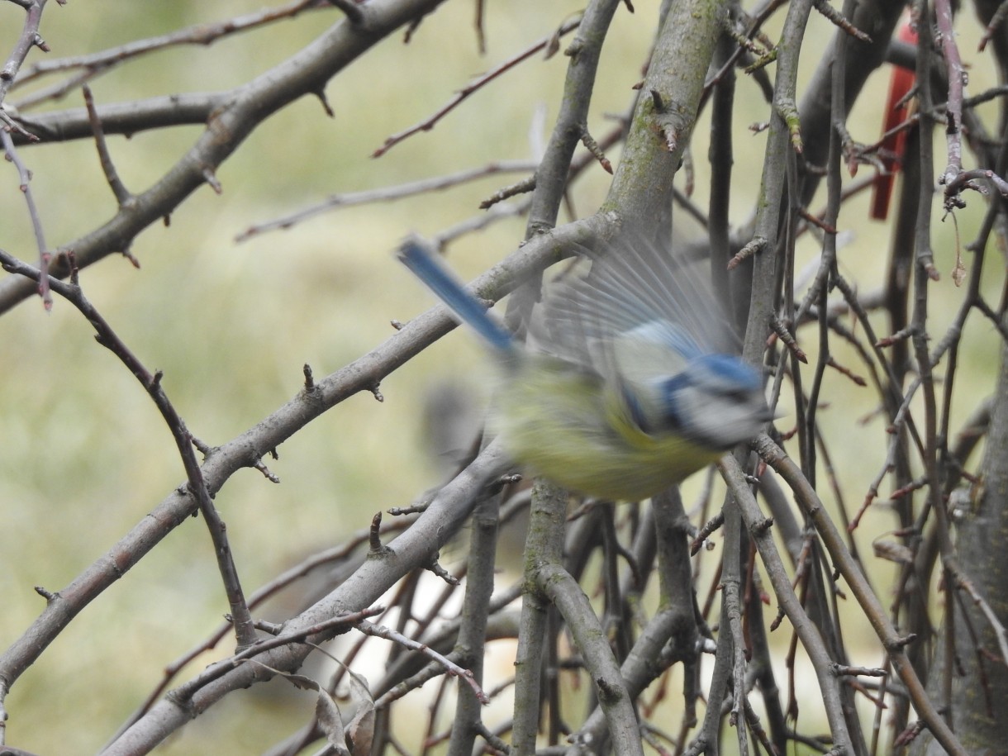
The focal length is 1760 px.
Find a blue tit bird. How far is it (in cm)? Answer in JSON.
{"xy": [614, 372], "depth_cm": 47.6}
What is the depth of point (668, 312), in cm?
50.6
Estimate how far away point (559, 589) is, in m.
0.47
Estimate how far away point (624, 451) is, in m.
0.48
